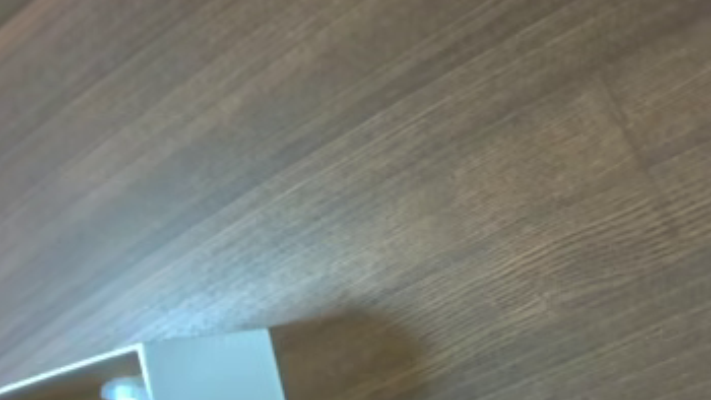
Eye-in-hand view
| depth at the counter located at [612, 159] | 13.0 in |
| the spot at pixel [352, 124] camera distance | 15.8 in |
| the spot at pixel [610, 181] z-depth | 12.9 in |
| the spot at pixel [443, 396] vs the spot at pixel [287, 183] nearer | The spot at pixel [443, 396] |
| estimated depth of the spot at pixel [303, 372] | 15.6 in |
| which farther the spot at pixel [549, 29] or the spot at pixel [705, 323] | The spot at pixel [549, 29] |
